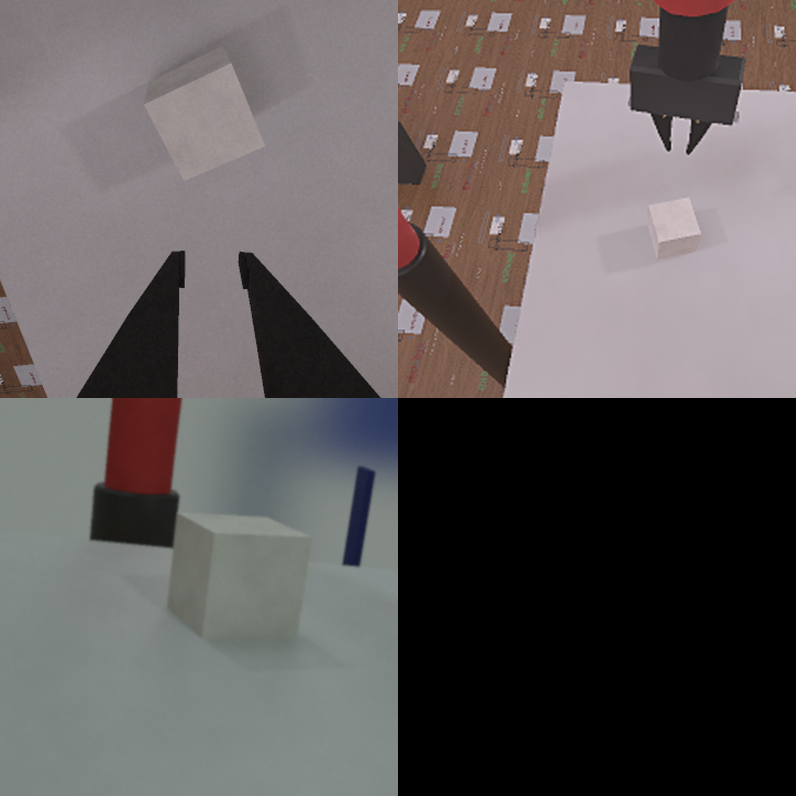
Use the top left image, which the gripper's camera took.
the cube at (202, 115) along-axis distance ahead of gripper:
6 in
